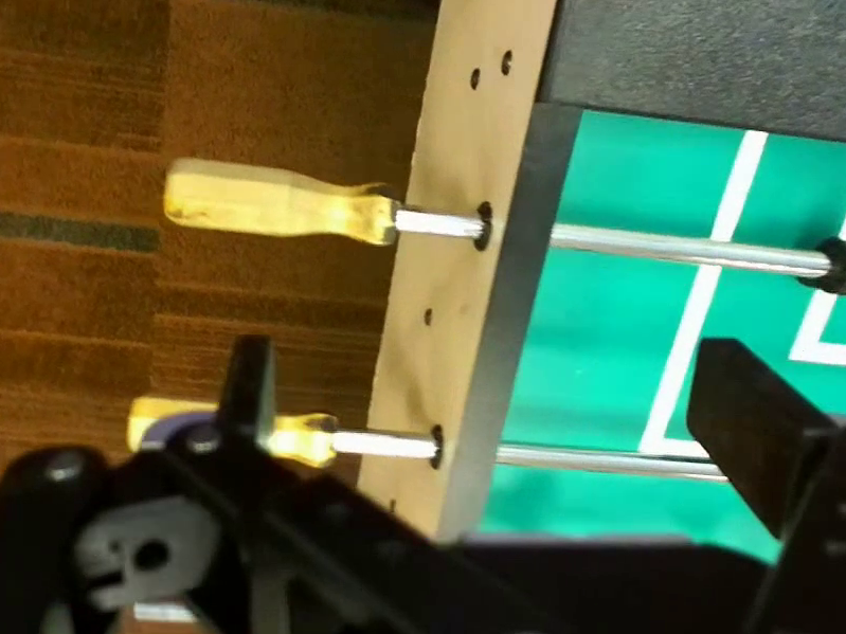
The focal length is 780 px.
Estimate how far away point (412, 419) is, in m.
0.579
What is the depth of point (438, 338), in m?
0.523
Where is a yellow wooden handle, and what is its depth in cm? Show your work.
Position in the image: (222, 197)
Endpoints: (165, 189), (393, 216)
Apparent size = sqrt((393 - 165)^2 + (216 - 189)^2) = 230 px
Real size: about 12.1 cm
Distance = focal length * real size / apparent size = 780 * 12.1 / 230 = 41.0 cm
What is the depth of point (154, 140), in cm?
131.9
